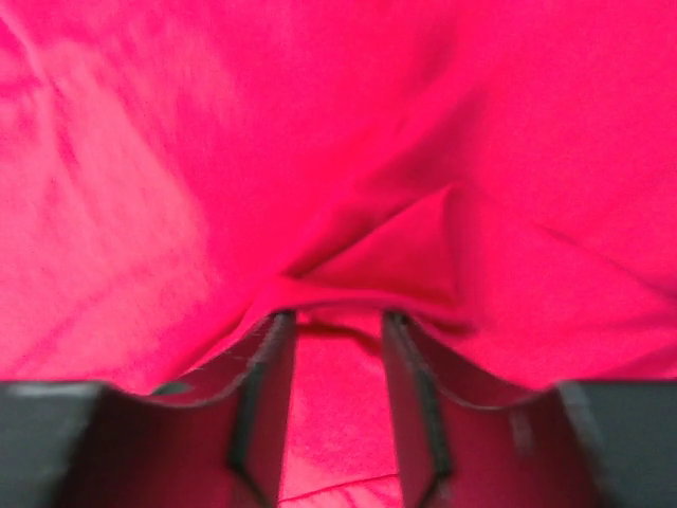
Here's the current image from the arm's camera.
- Distance, please: fingertips to the crimson cloth near (217, 164). (in centimeters) Tell me briefly.
- From the end effector fingertips to the crimson cloth near (217, 164) it is 7.5 centimetres.
